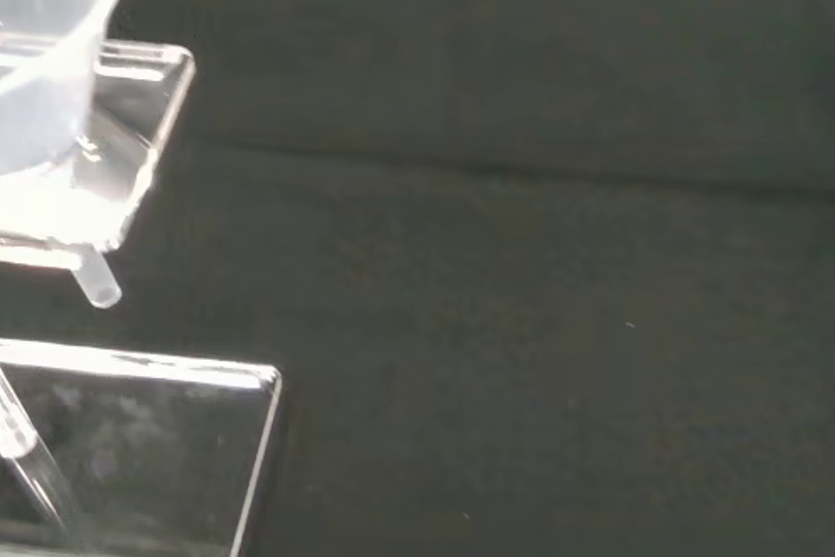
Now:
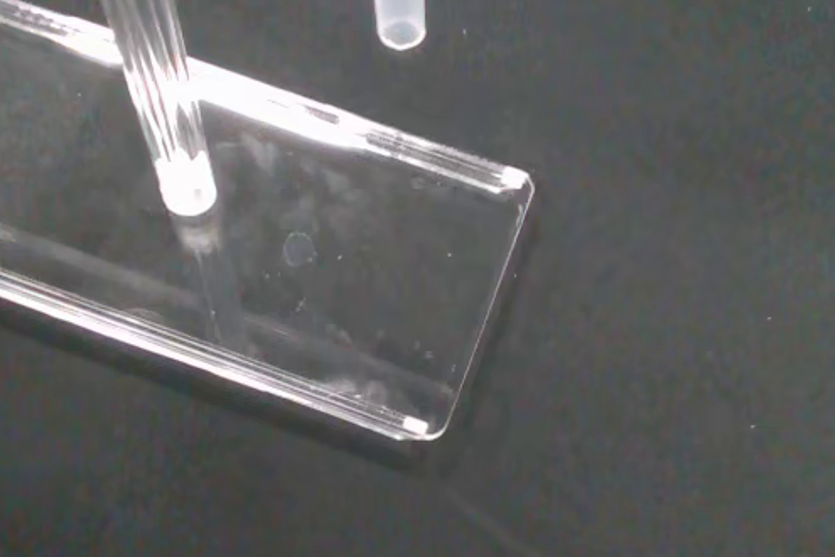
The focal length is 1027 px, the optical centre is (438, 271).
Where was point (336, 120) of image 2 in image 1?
[120, 359]
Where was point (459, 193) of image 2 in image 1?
[224, 393]
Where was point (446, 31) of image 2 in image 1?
[207, 274]
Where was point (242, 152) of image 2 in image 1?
[54, 399]
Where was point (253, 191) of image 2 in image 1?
[67, 427]
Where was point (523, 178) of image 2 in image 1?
[272, 371]
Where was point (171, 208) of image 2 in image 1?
[3, 454]
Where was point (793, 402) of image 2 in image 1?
[496, 491]
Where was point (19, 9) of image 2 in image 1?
out of view
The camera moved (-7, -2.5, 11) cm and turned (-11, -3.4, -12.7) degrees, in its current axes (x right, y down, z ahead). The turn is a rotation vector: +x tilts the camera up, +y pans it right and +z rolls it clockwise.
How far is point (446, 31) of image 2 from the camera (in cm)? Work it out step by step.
Match in image 1: (207, 274)
Lens distortion: small
Corrected for the turn = (207, 274) rotated by (11, 3.4, 12.7) degrees = (293, 32)
Parallax in x = 293 − 446 = -153 px
Pixels from centre = 293 − 438 = -145 px
Depth = (focal length × move right − pixels from centre × move ahead) ÷ parallax = (1027 × (-7) − (-145) × 11) ÷ (-153) = (-7189 − (-1595)) ÷ (-153) = -5594 ÷ (-153) = 36.6 cm
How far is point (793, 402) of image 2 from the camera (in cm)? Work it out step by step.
Match in image 1: (496, 491)
Lens distortion: small
Corrected for the turn = (496, 491) rotated by (11, 3.4, 12.7) degrees = (528, 306)
Parallax in x = 528 − 793 = -265 px
Pixels from centre = 528 − 438 = 90 px
Depth = (focal length × move right − pixels from centre × move ahead) ÷ parallax = (1027 × (-7) − 90 × 11) ÷ (-265) = (-7189 − 990) ÷ (-265) = -8179 ÷ (-265) = 30.9 cm
